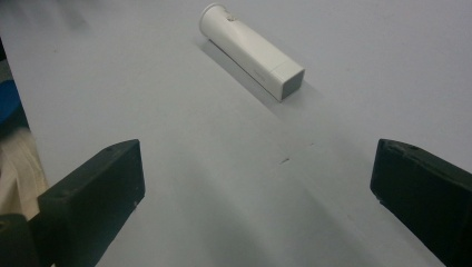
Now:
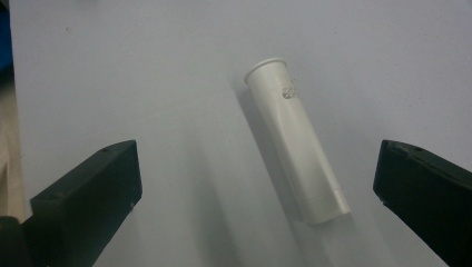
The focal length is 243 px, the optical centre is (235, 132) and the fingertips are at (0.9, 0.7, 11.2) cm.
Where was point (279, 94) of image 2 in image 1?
[225, 20]
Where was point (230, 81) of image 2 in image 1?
[193, 41]
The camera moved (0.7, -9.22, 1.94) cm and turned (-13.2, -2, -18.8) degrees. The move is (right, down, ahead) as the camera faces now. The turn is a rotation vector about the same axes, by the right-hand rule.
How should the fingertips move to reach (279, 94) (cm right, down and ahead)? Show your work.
Same point in image 1: (225, 20)
Lens distortion: small
Without the rotation = (225, 20) rotated by (13.2, 2, 18.8) degrees = (285, -52)
Disparity in y = -52 - 94 = -146 px
Pixels from centre = -52 - 132 = -184 px
Depth = (focal length * move down - pixels from centre * move ahead) / disparity = (243 * (-9.22) - (-184) * 1.94) / (-146) = (-2240.46 - (-356.96)) / (-146) = -1883.5 / (-146) = 12.9 cm
Right of the camera = (x - centre x) * depth / focal length = (279 - 235) * 12.9 / 243 = 2.3 cm
Down from the camera = (y - centre y) * depth / focal length = (94 - 132) * 12.9 / 243 = -2.0 cm
From the fingertips = (right, down, depth) - fingertips = (2.3, -2.0, 12.9) - (0.9, 0.7, 11.2) = (1.4, -2.7, 1.7) cm
Would closing now pinch that exact spot? no
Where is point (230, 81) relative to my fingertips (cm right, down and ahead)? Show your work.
Same point in image 1: (193, 41)
Lens distortion: small
Without the rotation = (193, 41) rotated by (13.2, 2, 18.8) degrees = (242, -38)
Disparity in y = -38 - 81 = -119 px
Pixels from centre = -38 - 132 = -170 px
Depth = (focal length * move down - pixels from centre * move ahead) / disparity = (243 * (-9.22) - (-170) * 1.94) / (-119) = (-2240.46 - (-329.8)) / (-119) = -1910.66 / (-119) = 16.1 cm
Right of the camera = (x - centre x) * depth / focal length = (230 - 235) * 16.1 / 243 = -0.3 cm
Down from the camera = (y - centre y) * depth / focal length = (81 - 132) * 16.1 / 243 = -3.4 cm
From the fingertips = (right, down, depth) - fingertips = (-0.3, -3.4, 16.1) - (0.9, 0.7, 11.2) = (-1.2, -4.1, 4.9) cm
Would closing now pinch that exact spot? no
